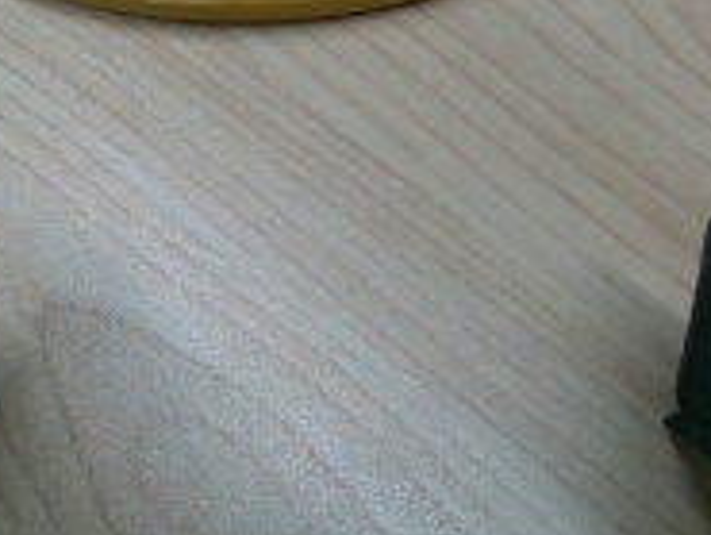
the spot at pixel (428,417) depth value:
10 cm
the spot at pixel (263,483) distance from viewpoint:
10 cm
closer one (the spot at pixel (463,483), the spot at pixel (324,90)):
The spot at pixel (463,483)
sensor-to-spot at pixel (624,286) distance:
11 cm
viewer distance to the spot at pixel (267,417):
10 cm
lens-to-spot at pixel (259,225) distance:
11 cm
